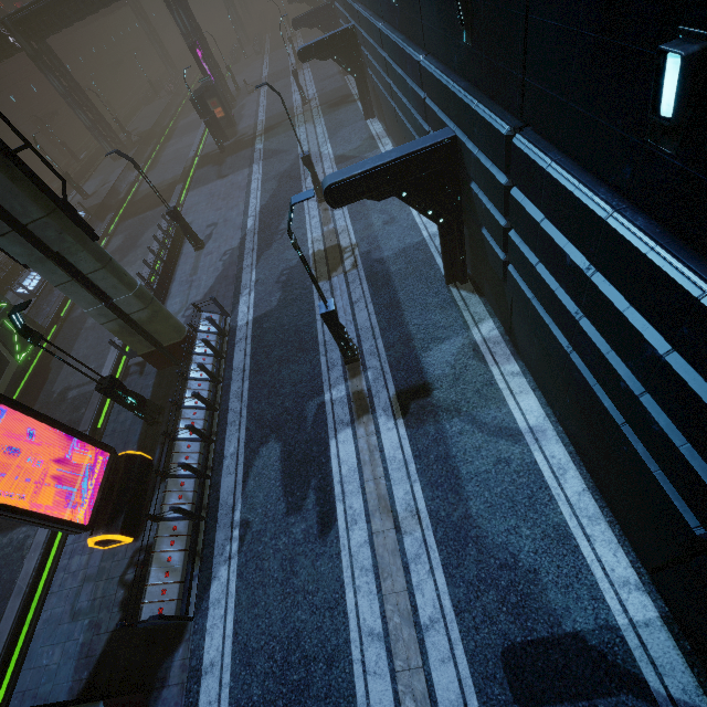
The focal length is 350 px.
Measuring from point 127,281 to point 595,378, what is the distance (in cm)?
1297

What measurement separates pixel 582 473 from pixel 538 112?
23.7ft

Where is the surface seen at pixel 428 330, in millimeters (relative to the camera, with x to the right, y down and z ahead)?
(2462, -748, 11672)

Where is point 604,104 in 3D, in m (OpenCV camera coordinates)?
(2.89, -2.87, 4.07)

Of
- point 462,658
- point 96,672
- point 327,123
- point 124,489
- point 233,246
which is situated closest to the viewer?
point 462,658

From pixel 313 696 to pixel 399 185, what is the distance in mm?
11771

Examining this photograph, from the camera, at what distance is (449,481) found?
28.5 feet

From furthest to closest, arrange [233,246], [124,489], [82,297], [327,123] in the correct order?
1. [327,123]
2. [233,246]
3. [82,297]
4. [124,489]

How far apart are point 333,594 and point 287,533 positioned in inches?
73.5

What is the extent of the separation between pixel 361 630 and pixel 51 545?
11.5 m

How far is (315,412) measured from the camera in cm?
1109

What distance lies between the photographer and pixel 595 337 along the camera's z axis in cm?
546

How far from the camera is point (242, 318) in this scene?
15125 mm

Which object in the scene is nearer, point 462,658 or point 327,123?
point 462,658

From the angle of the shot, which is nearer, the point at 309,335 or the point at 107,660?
the point at 107,660

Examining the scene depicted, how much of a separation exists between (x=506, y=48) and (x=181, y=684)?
45.9 feet

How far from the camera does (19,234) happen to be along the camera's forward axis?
959 cm

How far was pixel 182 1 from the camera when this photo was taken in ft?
106

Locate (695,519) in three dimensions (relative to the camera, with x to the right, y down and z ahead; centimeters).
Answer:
(439, 213, 454)

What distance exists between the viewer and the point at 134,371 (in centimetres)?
1521

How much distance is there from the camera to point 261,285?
637 inches

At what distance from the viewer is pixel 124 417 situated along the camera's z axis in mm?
13680

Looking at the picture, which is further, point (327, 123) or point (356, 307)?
point (327, 123)
